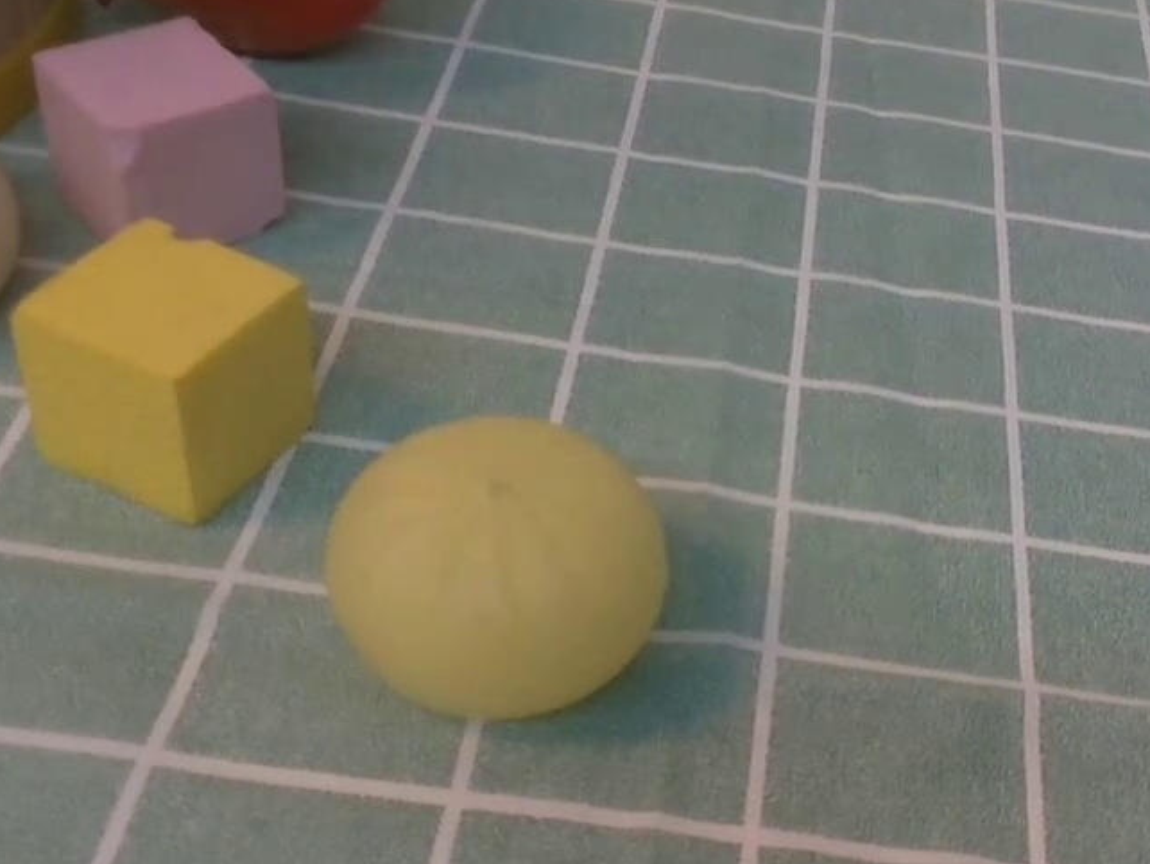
What width must the gripper clear to close on the yellow cube? (in millimeters) The real-world width of the yellow cube is close to 54 mm.
Depth of the yellow cube from the viewer? (in millimeters) The yellow cube is at a depth of 279 mm.
